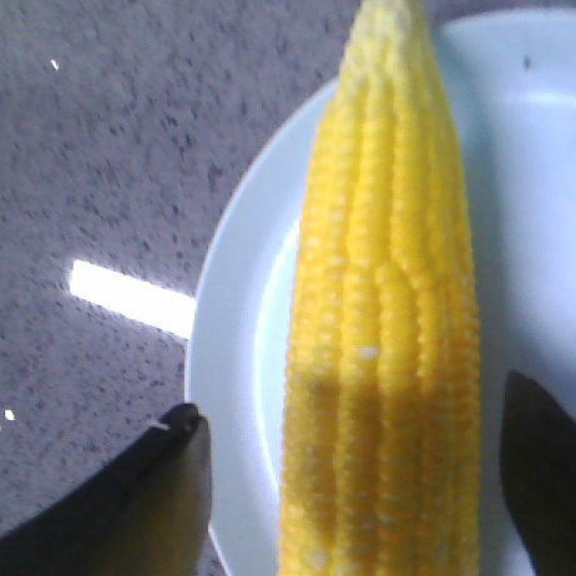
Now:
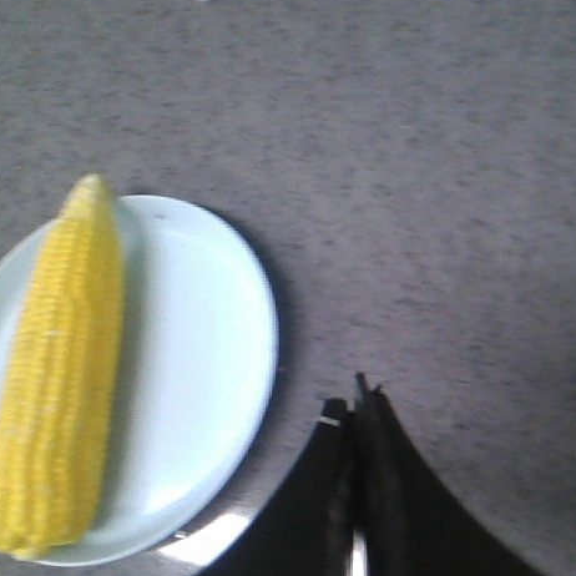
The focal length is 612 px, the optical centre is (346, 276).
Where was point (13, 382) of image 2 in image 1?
[303, 449]
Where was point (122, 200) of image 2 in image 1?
[449, 32]
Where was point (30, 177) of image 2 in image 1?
[263, 18]
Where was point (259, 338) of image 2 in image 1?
out of view
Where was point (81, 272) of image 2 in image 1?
[407, 212]
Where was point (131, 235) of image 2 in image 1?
[468, 111]
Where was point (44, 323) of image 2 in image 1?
[347, 329]
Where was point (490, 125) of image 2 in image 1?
out of view
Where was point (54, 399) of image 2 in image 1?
[388, 495]
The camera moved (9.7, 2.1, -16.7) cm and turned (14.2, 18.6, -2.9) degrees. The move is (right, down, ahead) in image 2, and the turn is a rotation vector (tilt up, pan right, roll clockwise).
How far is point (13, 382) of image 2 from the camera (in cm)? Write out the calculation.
Match in image 1: (303, 449)
Lens distortion: small
With the camera's turn undone = (303, 449) rotated by (-14.2, -18.6, 2.9) degrees = (56, 647)
Disparity in y = 647 - 382 = 265 px
Pixels from centre = 647 - 276 = 371 px
Depth = (focal length * move down - pixels from centre * move ahead) / disparity = (612 * 2.1 - 371 * (-16.7)) / 265 = (1285.2 - (-6195.7)) / 265 = 7480.9 / 265 = 28.2 cm
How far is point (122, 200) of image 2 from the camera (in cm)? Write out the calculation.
Match in image 1: (449, 32)
Lens distortion: small
With the camera's turn undone = (449, 32) rotated by (-14.2, -18.6, 2.9) degrees = (255, 197)
Disparity in x = 255 - 122 = 133 px
Pixels from centre = 255 - 346 = -91 px
Depth = (focal length * move right - pixels from centre * move ahead) / disparity = (612 * 9.7 - (-91) * (-16.7)) / 133 = (5936.4 - 1519.7) / 133 = 4416.7 / 133 = 33.2 cm
